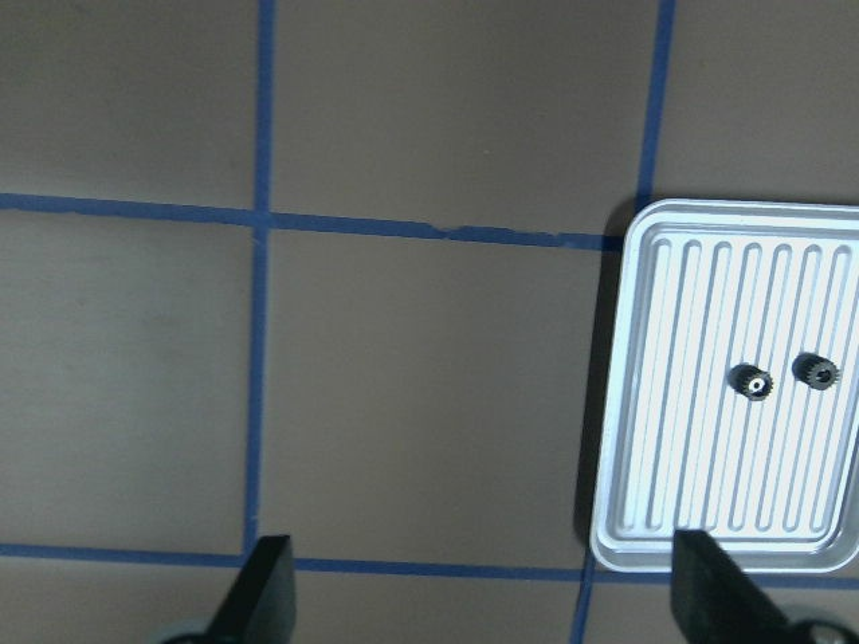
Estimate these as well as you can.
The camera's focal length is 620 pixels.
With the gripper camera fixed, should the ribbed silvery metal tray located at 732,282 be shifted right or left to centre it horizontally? Left
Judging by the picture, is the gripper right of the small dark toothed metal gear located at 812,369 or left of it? Left
